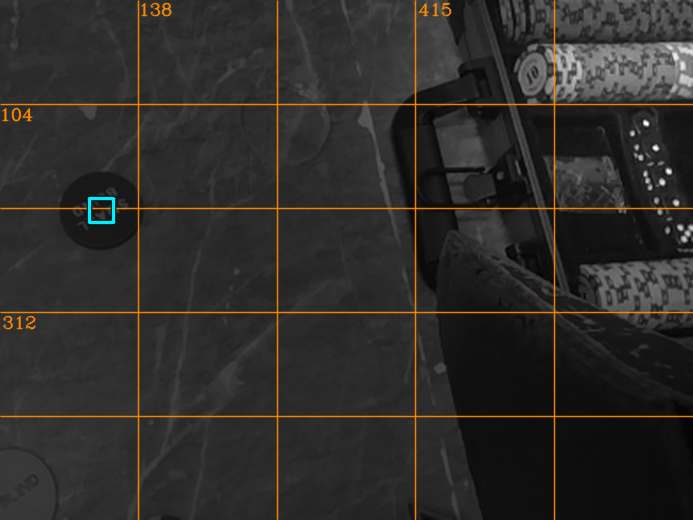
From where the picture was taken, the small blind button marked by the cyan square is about 446 millimetres away.
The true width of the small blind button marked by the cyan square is 48 millimetres.
